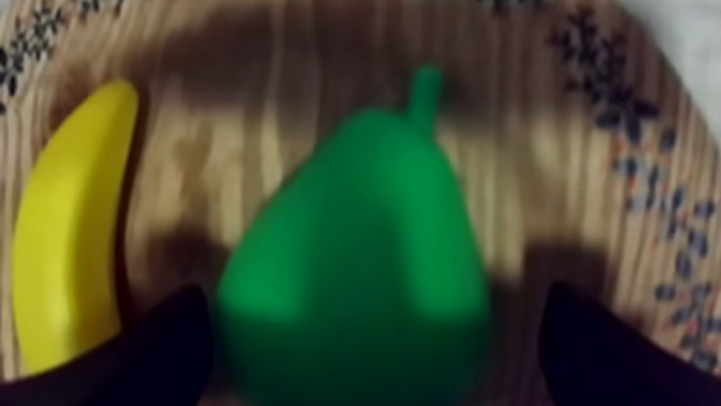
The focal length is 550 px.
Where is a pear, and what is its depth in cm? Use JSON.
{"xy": [359, 285], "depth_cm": 11.2}
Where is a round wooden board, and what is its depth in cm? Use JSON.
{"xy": [330, 85], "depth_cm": 15.3}
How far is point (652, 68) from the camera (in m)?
0.139
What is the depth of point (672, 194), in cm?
14.1
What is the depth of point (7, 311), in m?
0.160
